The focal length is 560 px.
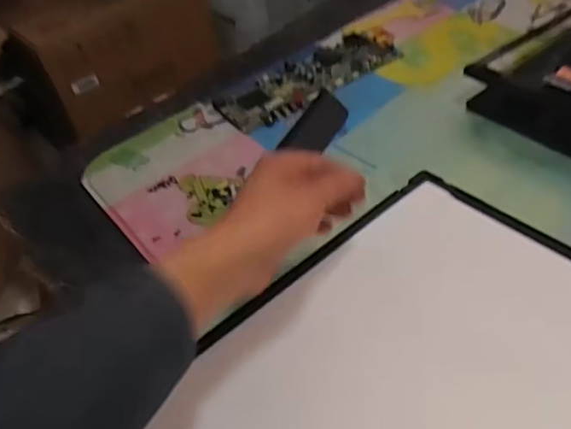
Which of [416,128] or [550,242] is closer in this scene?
[550,242]

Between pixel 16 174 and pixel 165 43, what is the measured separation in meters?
0.381

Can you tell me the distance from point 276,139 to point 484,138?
26.9 centimetres

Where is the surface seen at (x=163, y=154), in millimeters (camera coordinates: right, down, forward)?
(-167, -82, 774)

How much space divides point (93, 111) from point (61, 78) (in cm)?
8.7

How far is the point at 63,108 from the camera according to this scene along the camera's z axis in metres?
1.072

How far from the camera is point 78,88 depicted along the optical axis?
1055mm

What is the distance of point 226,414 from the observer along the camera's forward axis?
1.581 ft

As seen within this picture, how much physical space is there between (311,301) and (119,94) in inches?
29.83

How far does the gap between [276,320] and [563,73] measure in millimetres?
447

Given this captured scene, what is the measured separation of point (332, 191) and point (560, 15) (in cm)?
65.8

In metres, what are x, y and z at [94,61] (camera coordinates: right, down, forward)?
(-0.355, -0.284, 1.060)

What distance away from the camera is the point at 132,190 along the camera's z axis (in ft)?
2.372

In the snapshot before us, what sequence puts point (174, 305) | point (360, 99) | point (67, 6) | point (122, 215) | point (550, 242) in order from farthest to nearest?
point (67, 6) → point (360, 99) → point (122, 215) → point (550, 242) → point (174, 305)

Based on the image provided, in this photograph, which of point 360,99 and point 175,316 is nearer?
point 175,316

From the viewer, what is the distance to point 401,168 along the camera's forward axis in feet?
2.234

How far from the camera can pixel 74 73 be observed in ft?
3.415

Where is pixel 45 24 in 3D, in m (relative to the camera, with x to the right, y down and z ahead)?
(-0.432, -0.343, 1.031)

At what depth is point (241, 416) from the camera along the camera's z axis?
0.488 metres

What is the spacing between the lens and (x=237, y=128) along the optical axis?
2.562 ft

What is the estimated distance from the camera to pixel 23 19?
3.480ft

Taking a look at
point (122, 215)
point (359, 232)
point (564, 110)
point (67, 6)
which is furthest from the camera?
point (67, 6)

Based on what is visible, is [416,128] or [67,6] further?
[67,6]
